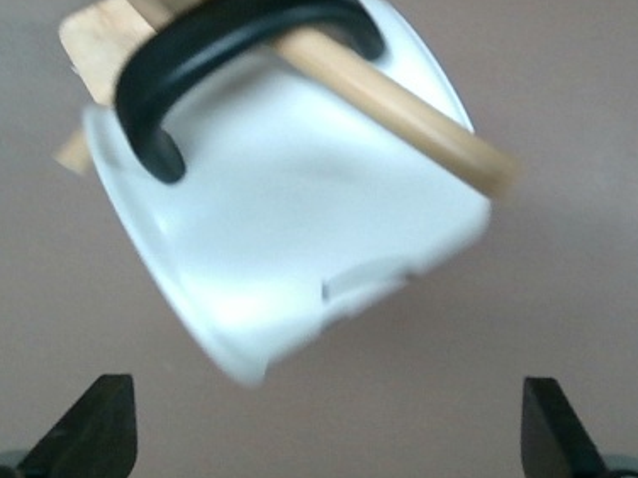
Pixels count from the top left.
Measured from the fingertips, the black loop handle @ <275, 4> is 10.0 cm away.
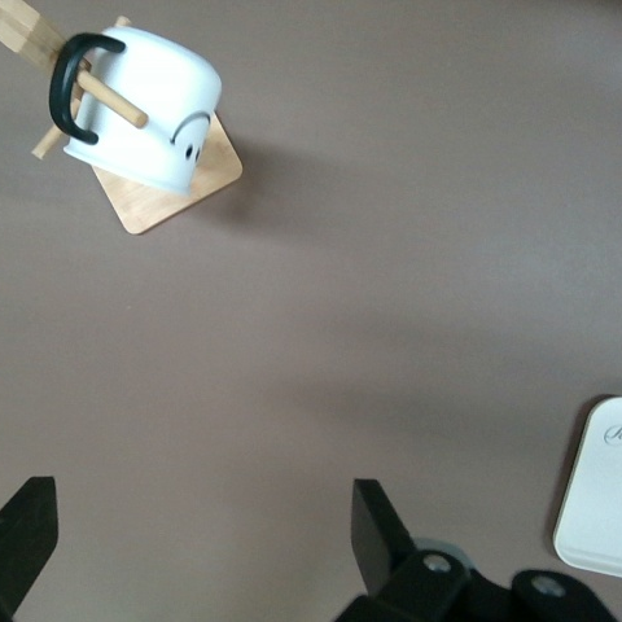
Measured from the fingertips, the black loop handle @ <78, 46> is 26.4 cm away.
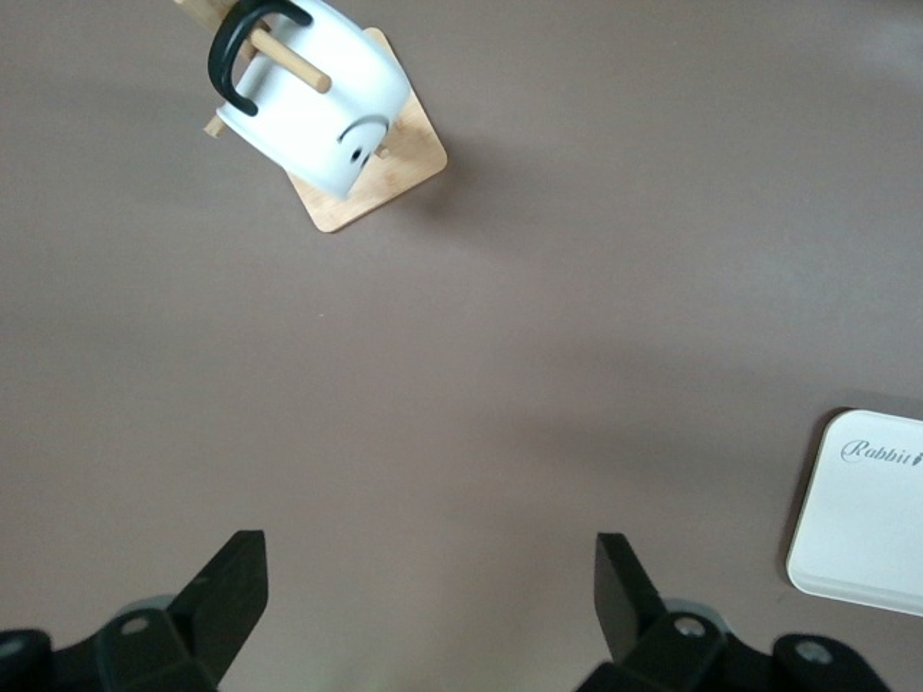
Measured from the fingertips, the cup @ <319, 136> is 26.0 cm away.
